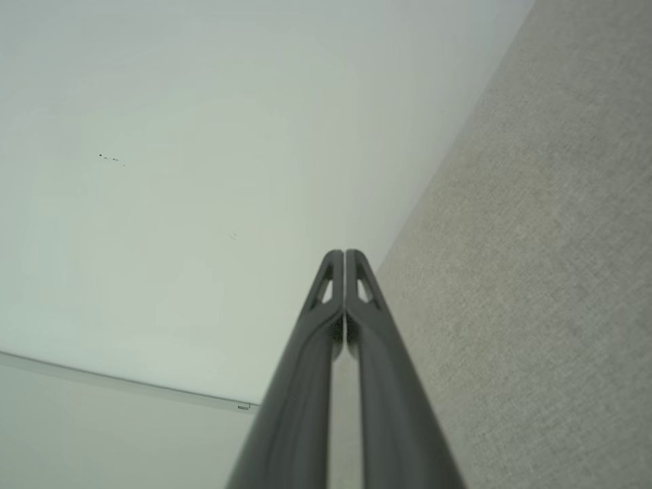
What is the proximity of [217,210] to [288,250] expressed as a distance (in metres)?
0.15

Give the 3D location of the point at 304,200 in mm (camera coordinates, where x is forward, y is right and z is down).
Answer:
(599, -38, -79)

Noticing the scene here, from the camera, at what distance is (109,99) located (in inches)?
19.59

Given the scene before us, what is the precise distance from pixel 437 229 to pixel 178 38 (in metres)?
0.43

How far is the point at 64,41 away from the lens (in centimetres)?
45.1

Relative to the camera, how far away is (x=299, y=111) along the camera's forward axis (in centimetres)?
51.0

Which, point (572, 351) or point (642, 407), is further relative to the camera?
point (572, 351)

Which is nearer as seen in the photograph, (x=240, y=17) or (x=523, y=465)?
(x=523, y=465)

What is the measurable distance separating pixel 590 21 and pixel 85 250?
0.81 m

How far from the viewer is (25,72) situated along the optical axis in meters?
0.47

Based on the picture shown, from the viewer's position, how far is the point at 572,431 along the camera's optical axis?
146 millimetres

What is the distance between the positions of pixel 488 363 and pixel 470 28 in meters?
0.45

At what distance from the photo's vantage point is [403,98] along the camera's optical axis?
19.54 inches

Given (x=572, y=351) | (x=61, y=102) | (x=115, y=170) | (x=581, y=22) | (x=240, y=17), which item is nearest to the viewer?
(x=572, y=351)

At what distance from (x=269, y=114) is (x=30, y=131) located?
381mm

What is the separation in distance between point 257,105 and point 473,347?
0.45 m

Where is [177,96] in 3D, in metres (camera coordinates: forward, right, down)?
(0.495, -0.219, -0.220)

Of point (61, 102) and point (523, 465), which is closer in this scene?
point (523, 465)

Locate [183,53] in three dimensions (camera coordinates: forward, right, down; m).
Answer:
(0.462, -0.199, -0.266)

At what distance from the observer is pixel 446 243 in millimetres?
302

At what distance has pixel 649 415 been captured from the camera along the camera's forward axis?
0.391 ft

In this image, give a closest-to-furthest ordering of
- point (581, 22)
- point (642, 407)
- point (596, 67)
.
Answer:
point (642, 407), point (596, 67), point (581, 22)

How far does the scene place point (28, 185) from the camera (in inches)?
22.89
